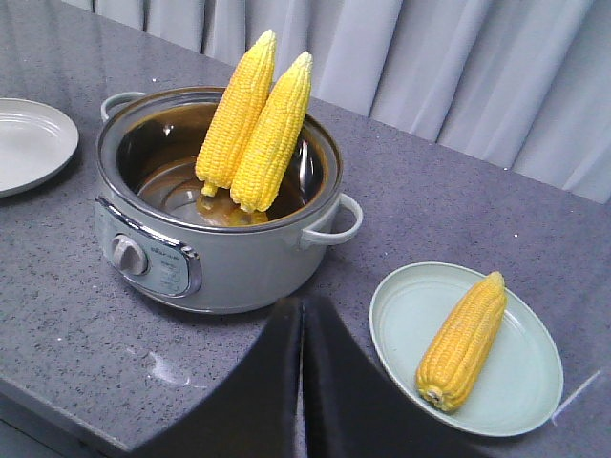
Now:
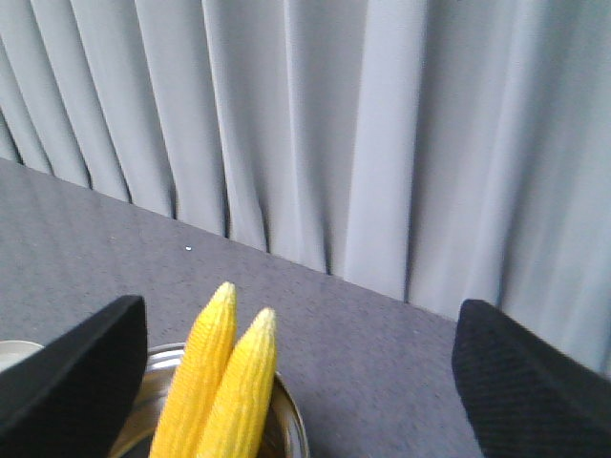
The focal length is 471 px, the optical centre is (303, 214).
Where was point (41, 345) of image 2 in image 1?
[46, 106]
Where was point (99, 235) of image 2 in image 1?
[69, 34]
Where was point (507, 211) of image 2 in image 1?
[474, 25]
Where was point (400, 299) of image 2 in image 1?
[365, 115]
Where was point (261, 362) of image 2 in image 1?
[302, 89]
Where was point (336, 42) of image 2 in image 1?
out of view
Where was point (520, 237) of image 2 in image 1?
[477, 51]
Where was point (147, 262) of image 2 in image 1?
[128, 62]
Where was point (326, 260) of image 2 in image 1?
hidden
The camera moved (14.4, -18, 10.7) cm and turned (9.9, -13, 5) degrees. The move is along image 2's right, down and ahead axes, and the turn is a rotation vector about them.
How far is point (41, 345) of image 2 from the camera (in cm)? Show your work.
Match in image 1: (46, 106)
Lens distortion: small
With the camera's turn undone = (46, 106) rotated by (-9.9, 13, -5) degrees = (171, 211)
Parallax in y = 211 − 345 = -134 px
Pixels from centre = 211 − 214 = -3 px
Depth = (focal length × move down − pixels from centre × move ahead) / parallax = (471 × (-18) − (-3) × 10.7) / (-134) = (-8478 − (-32.1)) / (-134) = -8445.9 / (-134) = 63.0 cm
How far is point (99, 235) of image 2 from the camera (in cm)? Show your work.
Match in image 1: (69, 34)
Lens distortion: small
With the camera's turn undone = (69, 34) rotated by (-9.9, 13, -5) degrees = (188, 147)
Parallax in x = 188 − 99 = 89 px
Pixels from centre = 188 − 303 = -115 px
Depth = (focal length × move right − pixels from centre × move ahead) / parallax = (471 × 14.4 − (-115) × 10.7) / 89 = (6782.4 − (-1230.5)) / 89 = 8012.9 / 89 = 90.0 cm
